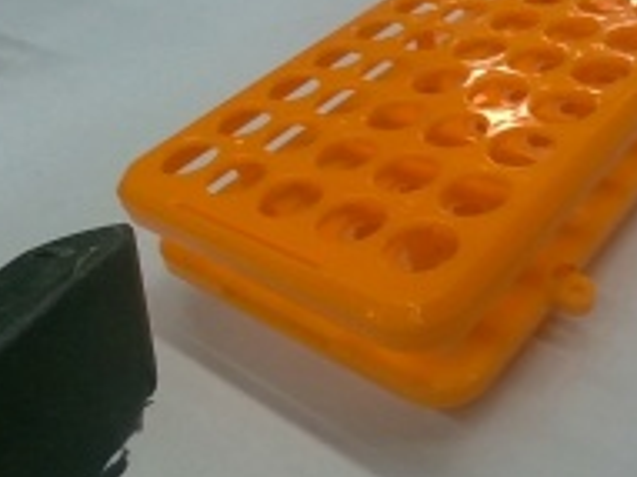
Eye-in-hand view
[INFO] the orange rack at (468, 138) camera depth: 8.1 inches.
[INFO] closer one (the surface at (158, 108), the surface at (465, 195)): The surface at (465, 195).
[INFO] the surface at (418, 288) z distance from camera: 6.3 inches.
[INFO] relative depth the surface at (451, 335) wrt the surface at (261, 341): -2.8 inches.
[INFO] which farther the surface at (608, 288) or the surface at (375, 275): The surface at (608, 288).
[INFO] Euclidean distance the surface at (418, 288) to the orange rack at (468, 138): 2.6 inches.
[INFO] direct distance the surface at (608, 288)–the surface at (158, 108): 9.6 inches.
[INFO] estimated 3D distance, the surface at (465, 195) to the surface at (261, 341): 3.2 inches.
